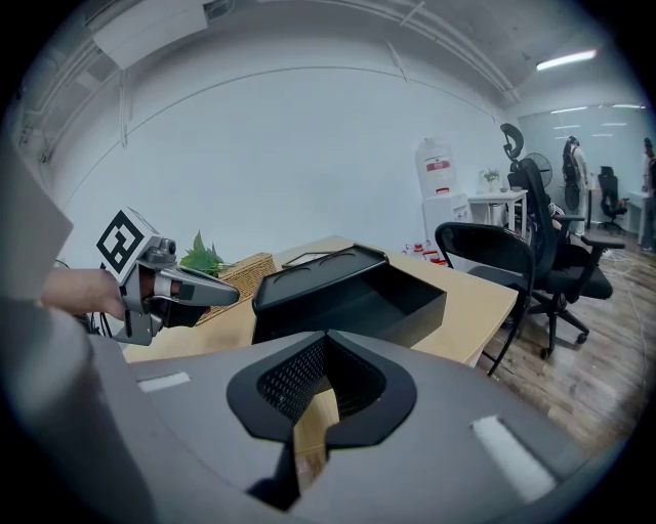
Input: what is distance of point (281, 208) to the camera
A. 0.957 m
B. 3.273 m
C. 1.442 m
D. 2.172 m
Output: A. 0.957 m
Input: what is distance of point (391, 119) to the camera
A. 1.973 m
B. 0.997 m
Output: B. 0.997 m
Input: what is distance of point (449, 136) to the camera
A. 1.901 m
B. 1.174 m
Output: B. 1.174 m
